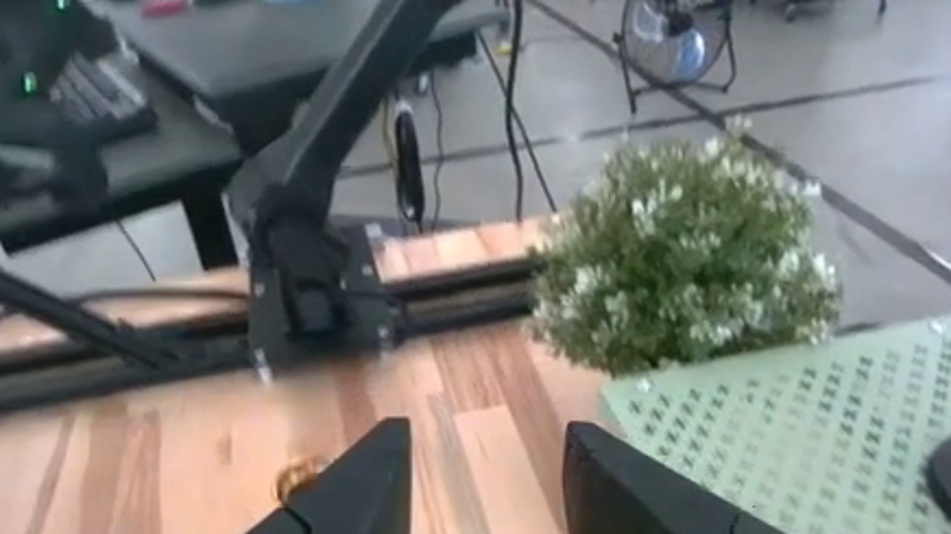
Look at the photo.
Prompt: Ignore everything else; how wide is the small green potted plant?
[A] 6.1 inches [B] 13.3 inches [C] 2.8 inches
Response: A

Prompt: What depth does the camera see the small green potted plant at?
[A] 29.2 inches [B] 15.4 inches [C] 55.2 inches
Response: B

